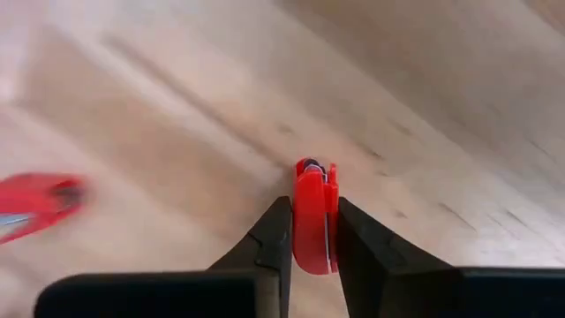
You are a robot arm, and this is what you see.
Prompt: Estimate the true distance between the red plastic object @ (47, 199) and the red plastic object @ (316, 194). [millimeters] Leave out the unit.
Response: 106

